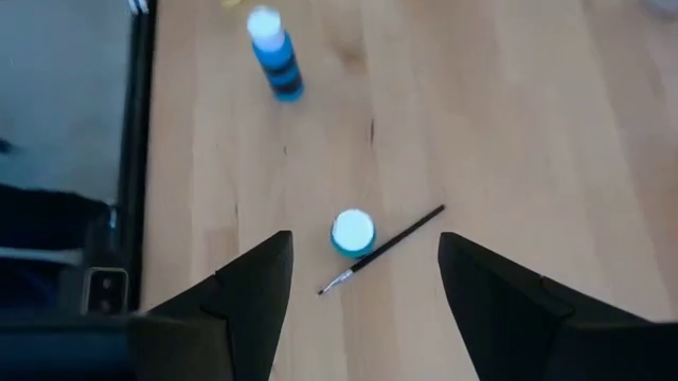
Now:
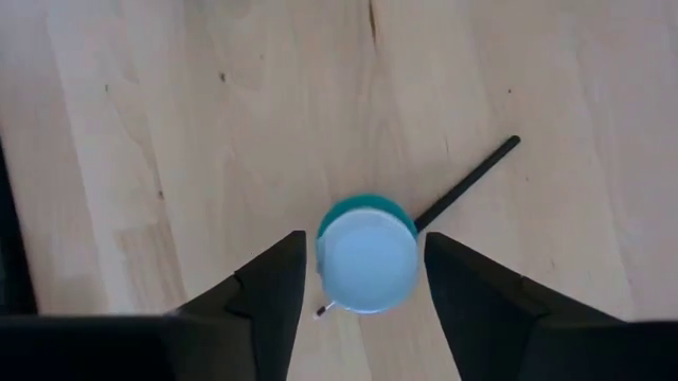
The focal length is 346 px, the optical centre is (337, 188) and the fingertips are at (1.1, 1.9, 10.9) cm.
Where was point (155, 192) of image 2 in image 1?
[233, 207]
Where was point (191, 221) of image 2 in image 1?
[251, 228]
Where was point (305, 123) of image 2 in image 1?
[325, 180]
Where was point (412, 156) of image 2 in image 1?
[384, 205]
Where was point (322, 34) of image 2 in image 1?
[342, 135]
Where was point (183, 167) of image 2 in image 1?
[252, 195]
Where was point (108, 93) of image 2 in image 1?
[217, 148]
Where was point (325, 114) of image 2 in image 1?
[337, 177]
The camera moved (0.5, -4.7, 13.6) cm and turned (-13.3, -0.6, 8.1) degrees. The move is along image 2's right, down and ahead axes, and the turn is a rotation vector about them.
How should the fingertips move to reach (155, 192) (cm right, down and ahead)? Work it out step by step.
Same point in image 1: (233, 207)
Lens distortion: small
Without the rotation = (233, 207) rotated by (13.3, 0.6, -8.1) degrees = (234, 141)
Shift in x = 234 − 155 = 79 px
Pixels from centre = 234 − 337 = -103 px
Depth = (focal length × move right − pixels from centre × move ahead) ÷ shift = (346 × 0.5 − (-103) × 13.6) ÷ 79 = (173 − (-1400.8)) ÷ 79 = 1573.8 ÷ 79 = 19.9 cm
Right of the camera = (x − centre x) × depth ÷ focal length = (155 − 337) × 19.9 ÷ 346 = -10.5 cm
Down from the camera = (y − centre y) × depth ÷ focal length = (192 − 188) × 19.9 ÷ 346 = 0.2 cm
From the fingertips = (right, down, depth) − fingertips = (-10.5, 0.2, 19.9) − (1.1, 1.9, 10.9) = (-11.6, -1.7, 9.0) cm
Between the fingers? no
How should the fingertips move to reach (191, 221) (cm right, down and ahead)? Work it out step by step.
Same point in image 1: (251, 228)
Lens distortion: small
Without the rotation = (251, 228) rotated by (13.3, 0.6, -8.1) degrees = (256, 159)
Shift in x = 256 − 191 = 65 px
Pixels from centre = 256 − 337 = -81 px
Depth = (focal length × move right − pixels from centre × move ahead) ÷ shift = (346 × 0.5 − (-81) × 13.6) ÷ 65 = (173 − (-1101.6)) ÷ 65 = 1274.6 ÷ 65 = 19.6 cm
Right of the camera = (x − centre x) × depth ÷ focal length = (191 − 337) × 19.6 ÷ 346 = -8.3 cm
Down from the camera = (y − centre y) × depth ÷ focal length = (221 − 188) × 19.6 ÷ 346 = 1.9 cm
From the fingertips = (right, down, depth) − fingertips = (-8.3, 1.9, 19.6) − (1.1, 1.9, 10.9) = (-9.4, 0.0, 8.7) cm
Between the fingers? no
